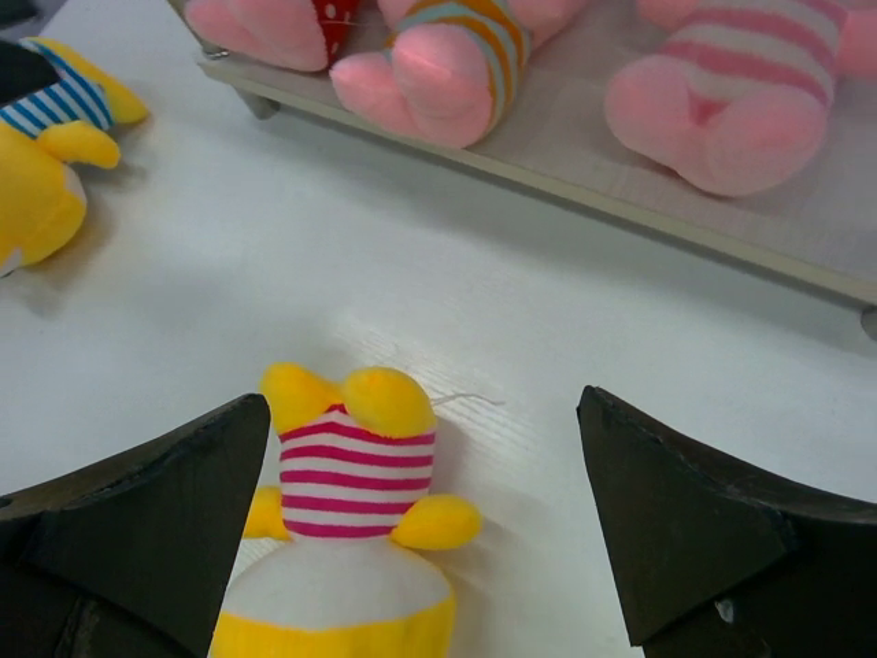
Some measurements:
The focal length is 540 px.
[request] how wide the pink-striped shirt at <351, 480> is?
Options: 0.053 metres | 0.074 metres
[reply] 0.053 metres
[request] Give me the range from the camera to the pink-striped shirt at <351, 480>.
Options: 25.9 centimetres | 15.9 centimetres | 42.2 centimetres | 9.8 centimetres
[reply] 25.9 centimetres
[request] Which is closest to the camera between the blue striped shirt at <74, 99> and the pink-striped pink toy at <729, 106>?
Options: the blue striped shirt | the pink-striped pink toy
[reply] the pink-striped pink toy
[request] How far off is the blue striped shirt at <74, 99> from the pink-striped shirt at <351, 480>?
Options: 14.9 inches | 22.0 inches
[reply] 14.9 inches
